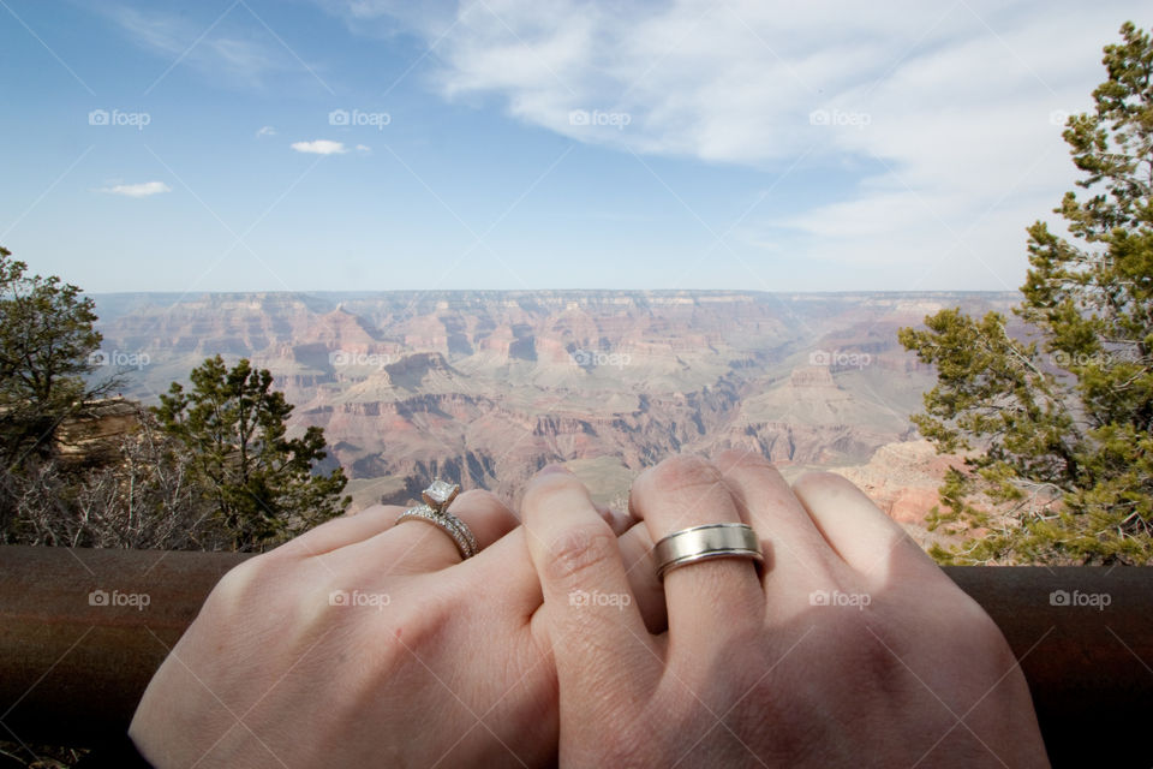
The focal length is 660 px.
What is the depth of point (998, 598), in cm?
14.1
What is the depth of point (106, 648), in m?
0.142
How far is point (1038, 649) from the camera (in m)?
0.139
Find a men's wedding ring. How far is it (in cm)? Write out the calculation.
Position in the image: (706, 546)
Edge pixels: (653, 554), (757, 538)
Apparent size = sqrt((757 - 653)^2 + (554 - 538)^2) = 105 px
Real size ≈ 2.1 cm
Distance = focal length * real size / apparent size = 660 * 2.1 / 105 = 13.2 cm
